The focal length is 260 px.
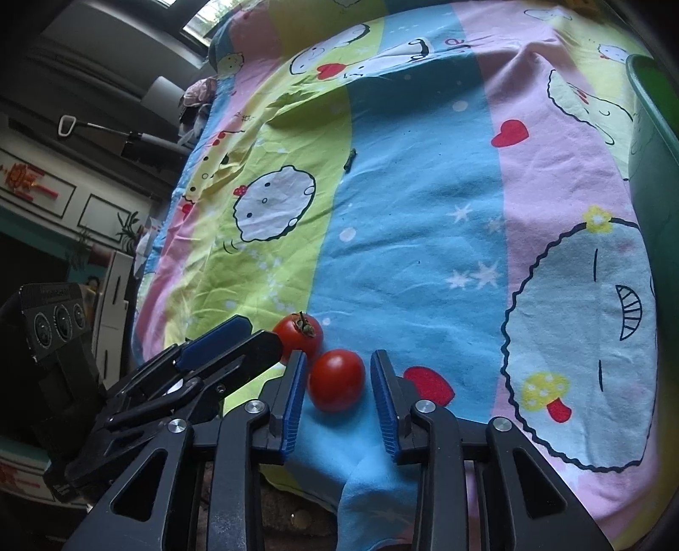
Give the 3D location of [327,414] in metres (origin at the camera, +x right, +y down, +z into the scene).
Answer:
(-0.005, 0.065, 0.126)

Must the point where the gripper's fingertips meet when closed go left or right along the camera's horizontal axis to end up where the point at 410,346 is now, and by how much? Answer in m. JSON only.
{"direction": "right", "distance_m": 0.035}

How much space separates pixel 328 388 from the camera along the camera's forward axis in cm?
11.2

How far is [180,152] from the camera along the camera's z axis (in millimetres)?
1048

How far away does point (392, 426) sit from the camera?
73 millimetres

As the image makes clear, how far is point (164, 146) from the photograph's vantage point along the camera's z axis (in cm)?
97.4

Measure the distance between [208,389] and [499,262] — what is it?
0.474 feet

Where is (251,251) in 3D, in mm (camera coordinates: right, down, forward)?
(-71, -32, 207)

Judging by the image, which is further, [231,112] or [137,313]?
[231,112]

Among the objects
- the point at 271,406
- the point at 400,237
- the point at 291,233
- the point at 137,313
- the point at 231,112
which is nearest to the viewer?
the point at 271,406

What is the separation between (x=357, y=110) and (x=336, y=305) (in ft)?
0.558

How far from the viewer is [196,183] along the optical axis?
1.134 feet

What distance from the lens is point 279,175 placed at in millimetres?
216

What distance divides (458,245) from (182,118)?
0.853 meters

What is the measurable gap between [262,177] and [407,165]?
0.132m

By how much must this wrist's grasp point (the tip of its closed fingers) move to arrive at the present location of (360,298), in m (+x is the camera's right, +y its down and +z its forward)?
(0.012, -0.032, 0.020)

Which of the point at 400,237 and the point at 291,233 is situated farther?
the point at 291,233

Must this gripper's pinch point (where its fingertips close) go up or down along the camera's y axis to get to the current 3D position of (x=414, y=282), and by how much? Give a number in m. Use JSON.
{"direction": "up", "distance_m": 0.041}

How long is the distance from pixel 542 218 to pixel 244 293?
207mm

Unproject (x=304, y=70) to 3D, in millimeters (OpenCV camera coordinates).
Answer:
(-53, -358, 312)

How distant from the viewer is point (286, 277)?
0.609ft

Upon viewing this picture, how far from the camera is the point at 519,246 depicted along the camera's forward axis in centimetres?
10.1

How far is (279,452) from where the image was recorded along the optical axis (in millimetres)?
63

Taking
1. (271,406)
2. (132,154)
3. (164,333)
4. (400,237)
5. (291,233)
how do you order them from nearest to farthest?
(271,406) → (400,237) → (291,233) → (164,333) → (132,154)

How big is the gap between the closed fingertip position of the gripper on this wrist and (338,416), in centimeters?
3.0

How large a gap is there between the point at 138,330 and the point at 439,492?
0.449m

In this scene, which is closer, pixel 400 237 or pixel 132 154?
pixel 400 237
